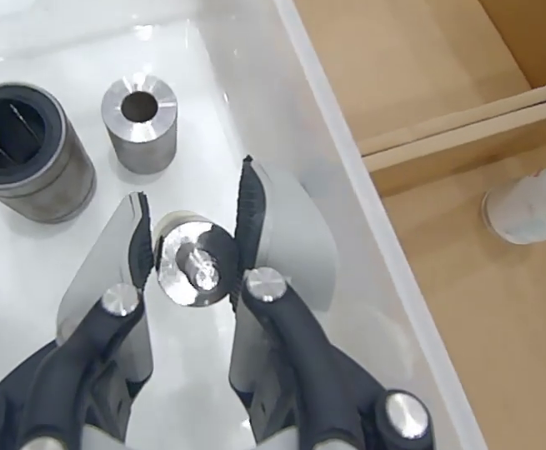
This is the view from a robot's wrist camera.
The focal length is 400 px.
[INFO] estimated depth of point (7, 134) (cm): 17.6
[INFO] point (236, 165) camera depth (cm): 24.4
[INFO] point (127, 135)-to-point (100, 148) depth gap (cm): 4.6
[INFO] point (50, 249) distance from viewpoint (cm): 21.0
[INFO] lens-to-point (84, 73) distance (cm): 23.4
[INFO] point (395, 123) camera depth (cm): 27.3
